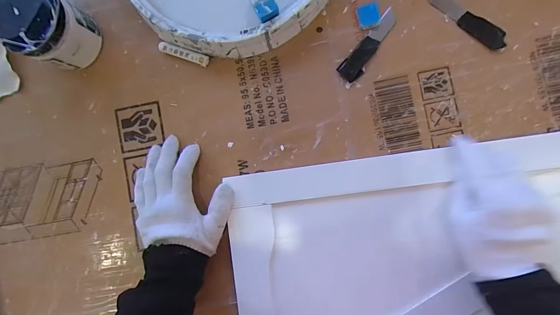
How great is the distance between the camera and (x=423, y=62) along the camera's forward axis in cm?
36.1

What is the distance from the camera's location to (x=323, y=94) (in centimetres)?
37.2

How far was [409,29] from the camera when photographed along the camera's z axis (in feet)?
1.187

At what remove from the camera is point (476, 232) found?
30.0 centimetres

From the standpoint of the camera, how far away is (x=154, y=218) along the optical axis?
35.3 cm

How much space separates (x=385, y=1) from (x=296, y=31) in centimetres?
11.6

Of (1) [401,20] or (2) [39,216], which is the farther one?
(2) [39,216]

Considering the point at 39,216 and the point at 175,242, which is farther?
the point at 39,216

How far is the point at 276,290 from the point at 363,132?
225 millimetres

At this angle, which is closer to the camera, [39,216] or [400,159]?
[400,159]

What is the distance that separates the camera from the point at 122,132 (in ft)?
1.291

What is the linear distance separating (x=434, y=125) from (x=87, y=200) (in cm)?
45.8

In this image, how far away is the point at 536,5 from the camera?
13.69 inches

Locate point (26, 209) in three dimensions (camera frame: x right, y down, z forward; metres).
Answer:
(-0.343, 0.071, 0.400)

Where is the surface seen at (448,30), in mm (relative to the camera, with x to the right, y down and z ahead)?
(203, -153, 357)

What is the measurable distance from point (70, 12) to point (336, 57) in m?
0.318

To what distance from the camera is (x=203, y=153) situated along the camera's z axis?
0.389 m

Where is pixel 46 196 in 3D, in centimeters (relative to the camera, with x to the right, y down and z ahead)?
(-31.8, 5.3, 40.3)

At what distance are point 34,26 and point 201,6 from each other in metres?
0.183

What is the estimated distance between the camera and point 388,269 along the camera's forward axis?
36.5 centimetres

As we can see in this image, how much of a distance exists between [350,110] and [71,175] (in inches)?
14.86
